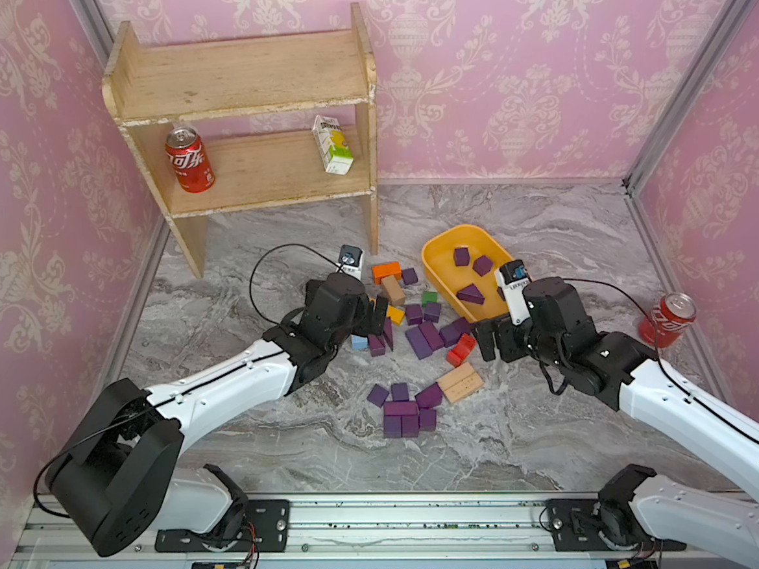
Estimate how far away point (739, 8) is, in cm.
87.7
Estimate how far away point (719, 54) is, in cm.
94.8
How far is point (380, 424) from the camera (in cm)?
84.5
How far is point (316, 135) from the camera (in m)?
0.975
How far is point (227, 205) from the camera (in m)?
0.899
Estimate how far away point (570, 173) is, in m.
1.251
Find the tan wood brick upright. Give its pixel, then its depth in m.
(395, 292), 1.000 m
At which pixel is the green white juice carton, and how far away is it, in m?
(332, 143), 0.925 m
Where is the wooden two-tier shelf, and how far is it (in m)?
(253, 170), 0.959 m
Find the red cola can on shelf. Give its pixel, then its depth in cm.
(185, 153), 83.9 cm
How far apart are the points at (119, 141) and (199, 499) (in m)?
0.528
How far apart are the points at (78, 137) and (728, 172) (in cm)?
124.9
